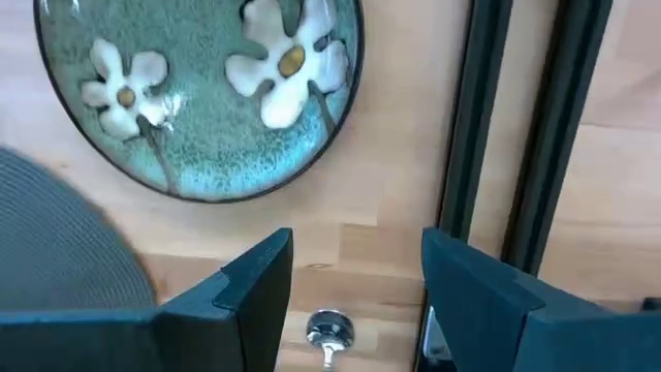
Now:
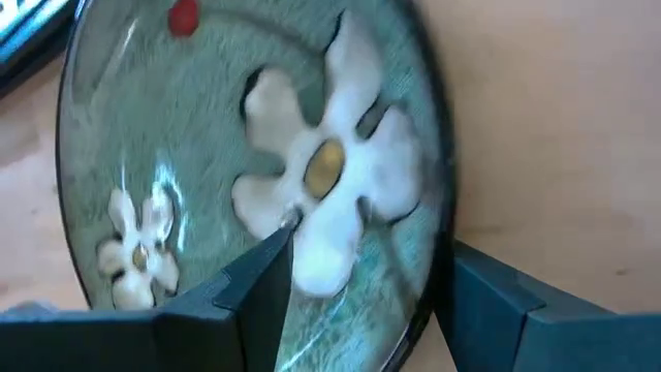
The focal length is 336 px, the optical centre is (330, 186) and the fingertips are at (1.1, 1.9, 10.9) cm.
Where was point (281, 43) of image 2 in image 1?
out of view
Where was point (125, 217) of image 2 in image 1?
[109, 64]
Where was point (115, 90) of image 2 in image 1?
out of view
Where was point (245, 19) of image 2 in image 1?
out of view
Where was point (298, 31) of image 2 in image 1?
out of view
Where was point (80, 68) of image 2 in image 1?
out of view
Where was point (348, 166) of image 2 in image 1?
[306, 63]
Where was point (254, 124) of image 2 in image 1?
[250, 25]
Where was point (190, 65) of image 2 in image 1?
out of view
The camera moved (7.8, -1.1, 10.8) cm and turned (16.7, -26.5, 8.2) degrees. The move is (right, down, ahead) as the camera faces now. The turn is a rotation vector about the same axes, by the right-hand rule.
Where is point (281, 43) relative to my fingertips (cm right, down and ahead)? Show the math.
Same point in image 1: out of view, so can't triangulate
Depth by eye ≈ 12.2 cm
Right of the camera = (x − centre x) × depth / focal length = (281 − 330) × 12.2 / 336 = -1.8 cm
Down from the camera = (y − centre y) × depth / focal length = (43 − 186) × 12.2 / 336 = -5.2 cm
From the fingertips = (right, down, depth) − fingertips = (-1.8, -5.2, 12.2) − (1.1, 1.9, 10.9) = (-2.9, -7.1, 1.3) cm
Would the fingertips close on that exact spot? no
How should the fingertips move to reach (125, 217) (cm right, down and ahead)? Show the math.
Same point in image 1: (109, 64)
Lens distortion: small
Corrected for the turn = (109, 64) rotated by (-16.7, 26.5, -8.2) degrees = (290, 195)
Shift in x = 290 − 125 = 165 px
Pixels from centre = 290 − 330 = -40 px
Depth = (focal length × move right − pixels from centre × move ahead) / shift = (336 × 7.8 − (-40) × 10.8) / 165 = (2620.8 − (-432)) / 165 = 3052.8 / 165 = 18.5 cm
Right of the camera = (x − centre x) × depth / focal length = (125 − 330) × 18.5 / 336 = -11.3 cm
Down from the camera = (y − centre y) × depth / focal length = (217 − 186) × 18.5 / 336 = 1.7 cm
From the fingertips = (right, down, depth) − fingertips = (-11.3, 1.7, 18.5) − (1.1, 1.9, 10.9) = (-12.4, -0.2, 7.6) cm
Would the fingertips close on that exact spot? no
